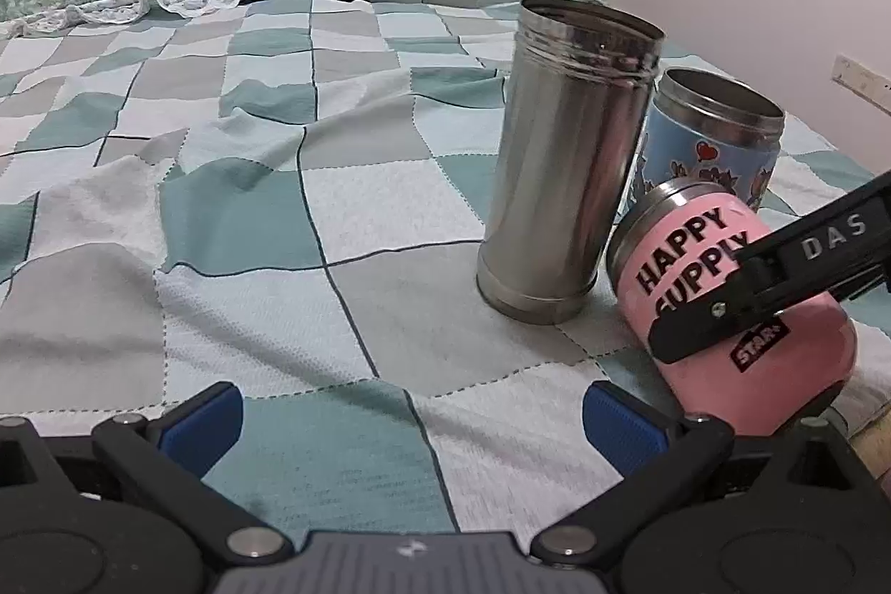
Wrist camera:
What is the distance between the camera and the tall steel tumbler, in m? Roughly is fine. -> roughly 0.22 m
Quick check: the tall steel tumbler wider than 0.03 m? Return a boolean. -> true
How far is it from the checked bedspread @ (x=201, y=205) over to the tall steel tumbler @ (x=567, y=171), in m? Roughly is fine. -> roughly 0.21 m
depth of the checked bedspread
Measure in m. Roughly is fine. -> roughly 0.30 m
